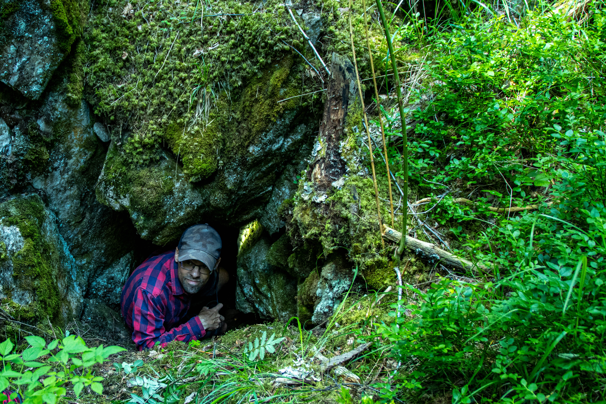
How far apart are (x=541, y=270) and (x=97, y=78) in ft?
14.1

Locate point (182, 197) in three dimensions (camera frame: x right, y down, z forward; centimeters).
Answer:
(-134, -5, 377)

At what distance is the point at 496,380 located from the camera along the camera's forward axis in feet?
4.91

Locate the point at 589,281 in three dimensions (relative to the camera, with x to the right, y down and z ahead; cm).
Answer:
(125, 35, 148)

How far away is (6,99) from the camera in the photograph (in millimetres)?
3383

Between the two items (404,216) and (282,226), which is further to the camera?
(282,226)

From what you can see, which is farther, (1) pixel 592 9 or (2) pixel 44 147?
(2) pixel 44 147

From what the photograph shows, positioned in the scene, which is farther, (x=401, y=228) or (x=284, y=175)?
(x=284, y=175)

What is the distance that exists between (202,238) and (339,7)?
2.94 m

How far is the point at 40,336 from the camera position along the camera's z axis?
10.2 ft

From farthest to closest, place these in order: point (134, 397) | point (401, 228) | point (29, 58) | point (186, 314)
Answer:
1. point (186, 314)
2. point (29, 58)
3. point (401, 228)
4. point (134, 397)

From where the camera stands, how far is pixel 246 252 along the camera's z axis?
4.46m

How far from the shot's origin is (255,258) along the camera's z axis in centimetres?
427

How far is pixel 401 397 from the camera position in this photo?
5.62 ft

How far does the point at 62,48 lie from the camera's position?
340cm

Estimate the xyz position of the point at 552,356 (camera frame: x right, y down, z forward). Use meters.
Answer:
(1.09, 0.67, 1.49)

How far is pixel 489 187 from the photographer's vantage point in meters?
2.61

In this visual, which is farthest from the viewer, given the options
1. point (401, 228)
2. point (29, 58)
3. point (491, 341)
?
point (29, 58)

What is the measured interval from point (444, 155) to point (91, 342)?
12.6 feet

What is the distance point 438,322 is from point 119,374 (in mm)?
2368

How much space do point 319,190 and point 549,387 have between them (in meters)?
2.02

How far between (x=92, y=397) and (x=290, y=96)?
9.76 feet

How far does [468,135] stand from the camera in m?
2.63
